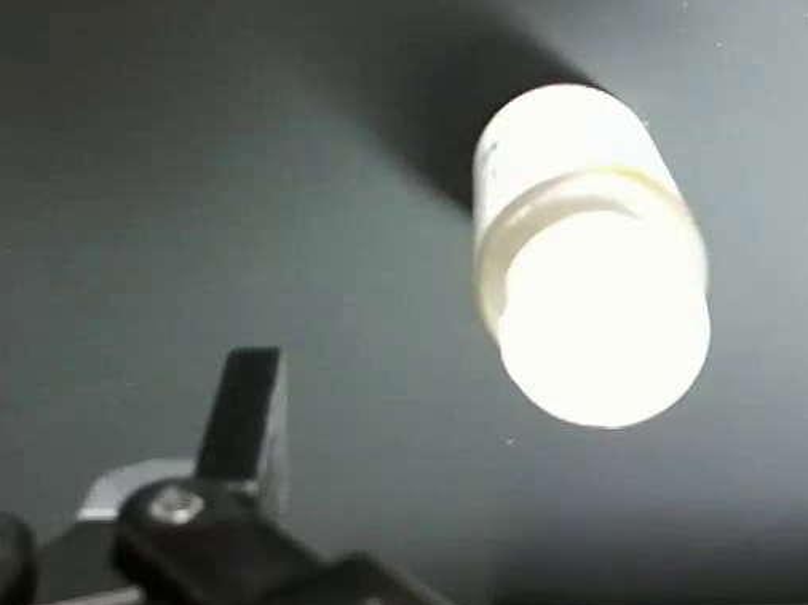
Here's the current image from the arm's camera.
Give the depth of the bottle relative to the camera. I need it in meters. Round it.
0.24 m.
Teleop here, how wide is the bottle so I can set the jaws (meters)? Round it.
0.05 m.
